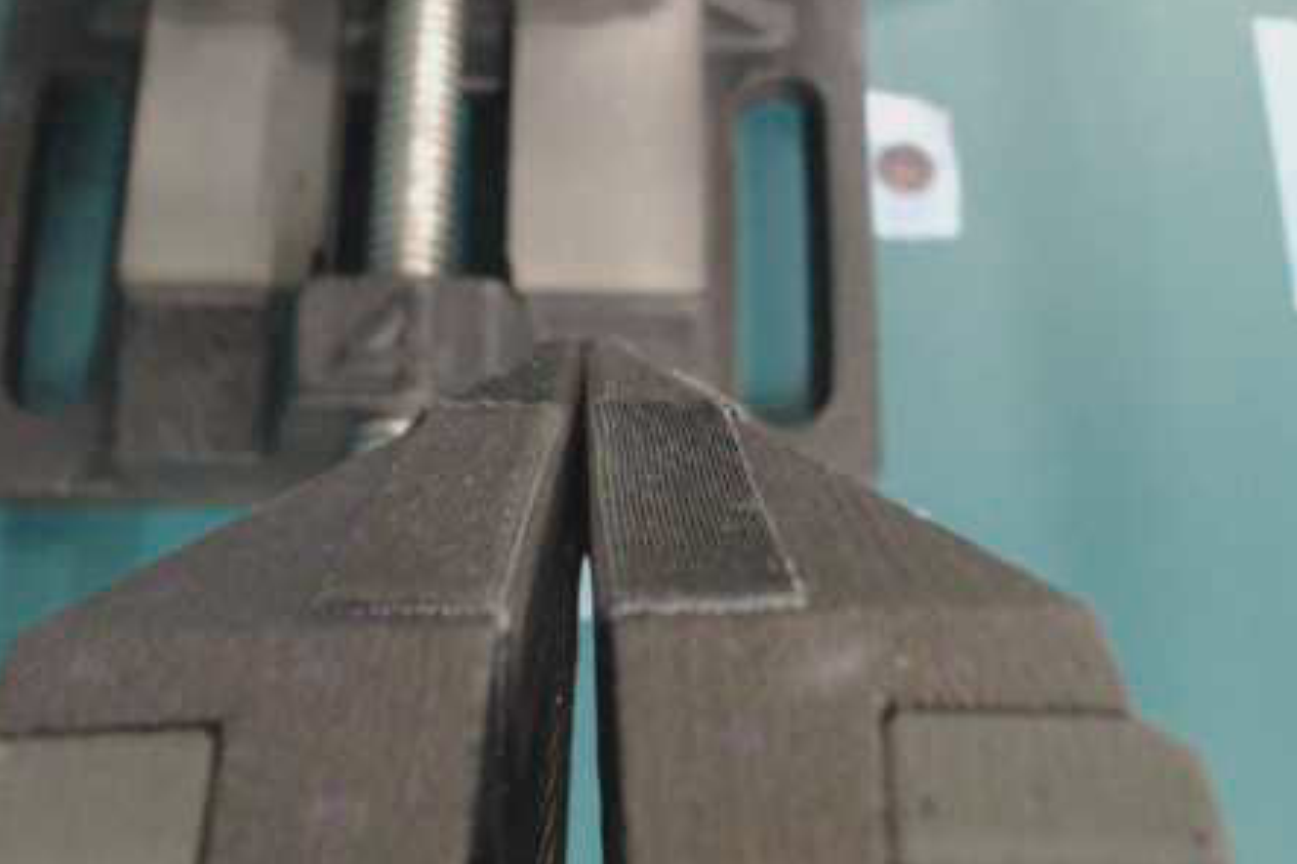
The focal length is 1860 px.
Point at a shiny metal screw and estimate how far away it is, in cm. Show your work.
Location: (425, 106)
Edge pixels: (379, 110), (458, 114)
Size in pixels = sqrt((458 - 379)**2 + (114 - 110)**2) = 79 px
Real size ~ 1.3 cm
Distance = focal length * real size / size in pixels = 1860 * 1.3 / 79 = 30.6 cm
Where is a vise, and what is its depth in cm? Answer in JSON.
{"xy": [206, 194], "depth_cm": 30.5}
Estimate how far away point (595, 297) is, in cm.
30.1
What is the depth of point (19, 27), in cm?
34.2
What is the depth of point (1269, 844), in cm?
29.8
